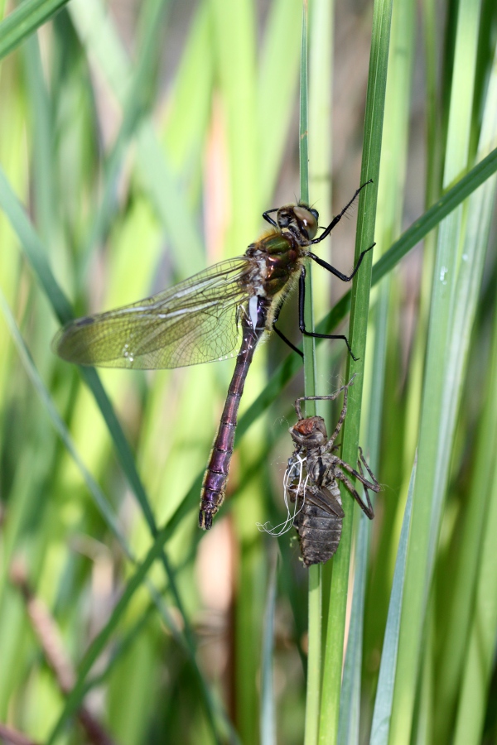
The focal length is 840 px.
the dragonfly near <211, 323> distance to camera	12.6cm.
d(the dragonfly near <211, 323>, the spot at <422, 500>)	5.1cm.
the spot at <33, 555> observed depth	12.7cm.
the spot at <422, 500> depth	8.5cm.
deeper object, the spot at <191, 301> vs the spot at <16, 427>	The spot at <16, 427>.
